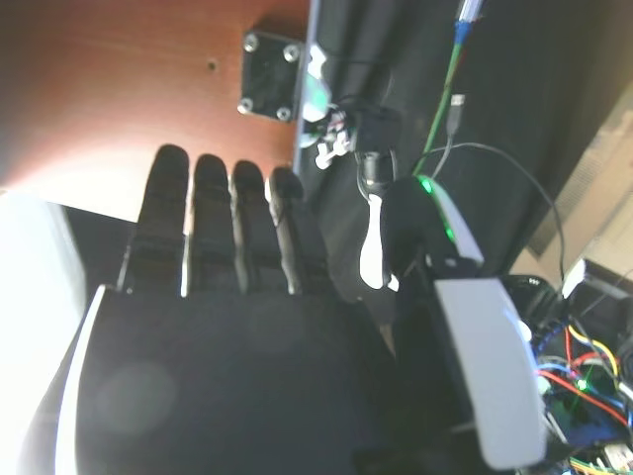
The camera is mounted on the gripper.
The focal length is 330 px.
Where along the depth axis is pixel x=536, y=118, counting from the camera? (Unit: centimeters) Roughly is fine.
90 cm
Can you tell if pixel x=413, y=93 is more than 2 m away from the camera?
no
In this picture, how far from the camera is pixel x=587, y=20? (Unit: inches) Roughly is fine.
30 in
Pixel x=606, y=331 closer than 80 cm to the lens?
yes
